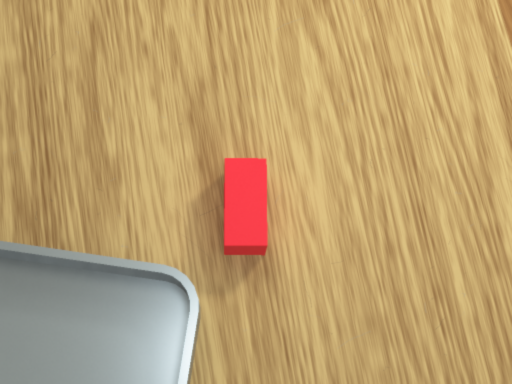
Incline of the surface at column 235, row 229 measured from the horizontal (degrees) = 0
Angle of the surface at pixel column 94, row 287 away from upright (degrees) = 90
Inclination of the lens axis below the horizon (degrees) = 74
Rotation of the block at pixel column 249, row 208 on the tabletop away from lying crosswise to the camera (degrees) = 90
